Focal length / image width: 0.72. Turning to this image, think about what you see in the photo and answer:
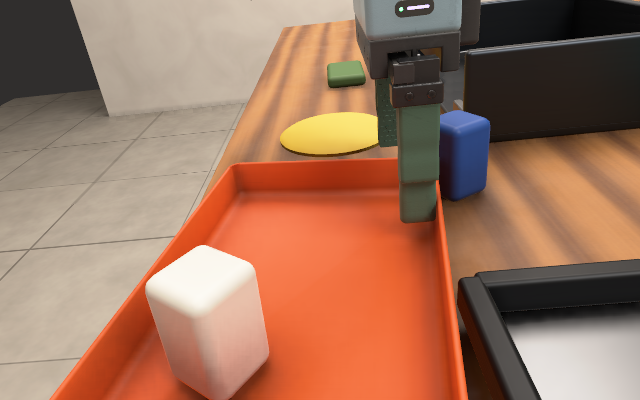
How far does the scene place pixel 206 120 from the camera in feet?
10.10

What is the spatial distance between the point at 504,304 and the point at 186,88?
3358mm

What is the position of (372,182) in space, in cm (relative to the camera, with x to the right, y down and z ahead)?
(3.8, -1.3, 33.5)

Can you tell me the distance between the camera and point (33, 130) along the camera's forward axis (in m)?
3.31

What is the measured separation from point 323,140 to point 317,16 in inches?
112.95

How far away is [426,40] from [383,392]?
0.17 meters

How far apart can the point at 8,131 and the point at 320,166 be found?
379.7 cm

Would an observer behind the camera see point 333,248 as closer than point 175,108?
Yes

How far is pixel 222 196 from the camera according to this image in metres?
0.33

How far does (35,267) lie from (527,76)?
6.074 feet

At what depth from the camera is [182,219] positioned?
75.66 inches

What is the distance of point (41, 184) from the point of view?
7.924 ft

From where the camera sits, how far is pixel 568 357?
0.19 m

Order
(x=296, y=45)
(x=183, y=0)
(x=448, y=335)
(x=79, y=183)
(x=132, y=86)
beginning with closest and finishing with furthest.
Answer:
(x=448, y=335) < (x=296, y=45) < (x=79, y=183) < (x=183, y=0) < (x=132, y=86)

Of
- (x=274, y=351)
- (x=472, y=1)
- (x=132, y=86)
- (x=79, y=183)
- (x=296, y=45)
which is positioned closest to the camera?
(x=274, y=351)

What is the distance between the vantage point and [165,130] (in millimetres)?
2985

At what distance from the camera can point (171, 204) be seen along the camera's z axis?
2053mm

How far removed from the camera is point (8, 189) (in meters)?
2.40

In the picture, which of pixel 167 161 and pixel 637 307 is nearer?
pixel 637 307

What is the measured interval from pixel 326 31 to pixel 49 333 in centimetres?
118.8

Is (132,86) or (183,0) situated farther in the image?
(132,86)

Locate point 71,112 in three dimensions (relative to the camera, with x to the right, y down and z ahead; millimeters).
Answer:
(-1947, -686, 3636)

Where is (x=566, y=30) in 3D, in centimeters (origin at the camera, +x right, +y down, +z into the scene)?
(32.5, -22.4, 61.2)
